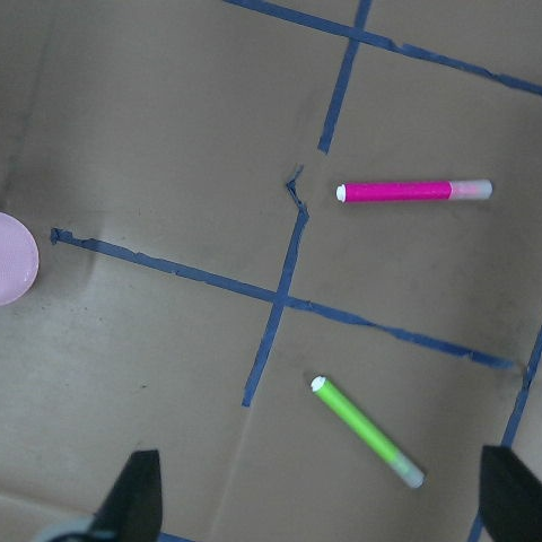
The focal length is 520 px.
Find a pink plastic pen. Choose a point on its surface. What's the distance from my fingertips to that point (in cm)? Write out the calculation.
Where the fingertips would meet: at (318, 463), depth ≈ 16.0 cm
Pink plastic pen: at (478, 189), depth ≈ 45.7 cm
Forward = object depth − fingertip depth = 45.7 − 16.0 = 29.7 cm
Right of the fingertips ≈ 16.0 cm
Down from the fingertips ≈ -12.9 cm
Total distance = √(forward² + right² + down²) = √(29.7² + 16.0² + (-12.9)²) = 36.1 cm
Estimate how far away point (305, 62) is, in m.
0.45
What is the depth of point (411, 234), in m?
0.47
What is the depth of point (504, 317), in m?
0.47
